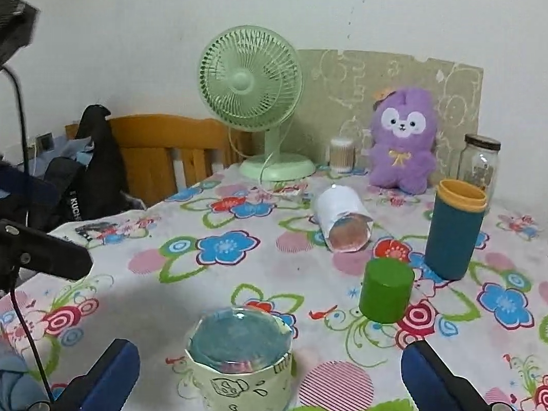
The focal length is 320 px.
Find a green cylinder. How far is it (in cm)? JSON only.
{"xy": [387, 278], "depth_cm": 28.0}
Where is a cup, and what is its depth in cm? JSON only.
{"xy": [458, 214], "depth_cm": 30.0}
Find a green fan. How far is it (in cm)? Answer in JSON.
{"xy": [250, 79], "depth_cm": 51.7}
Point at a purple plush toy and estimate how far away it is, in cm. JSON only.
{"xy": [404, 121], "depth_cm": 54.8}
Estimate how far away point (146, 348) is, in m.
0.275
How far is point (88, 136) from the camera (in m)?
1.007
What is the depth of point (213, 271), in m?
0.381
